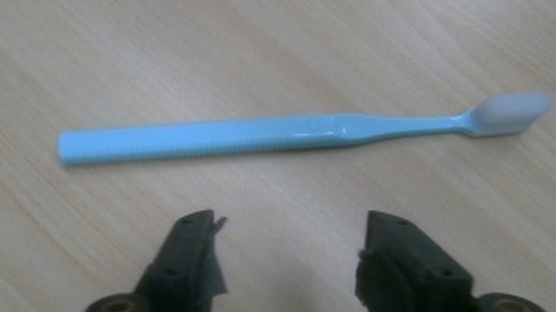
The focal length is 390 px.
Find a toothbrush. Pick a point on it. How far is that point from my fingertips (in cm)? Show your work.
Where the fingertips would meet: pixel (284, 236), depth ≈ 11.2 cm
Toothbrush: pixel (296, 134), depth ≈ 15.1 cm
Forward = object depth - fingertip depth = 15.1 - 11.2 = 3.9 cm
Right of the fingertips ≈ 0.8 cm
Down from the fingertips ≈ -3.7 cm
Total distance = √(forward² + right² + down²) = √(3.9² + 0.8² + (-3.7)²) = 5.4 cm
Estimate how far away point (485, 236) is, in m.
0.15
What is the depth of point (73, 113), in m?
0.15
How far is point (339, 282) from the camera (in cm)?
14.6
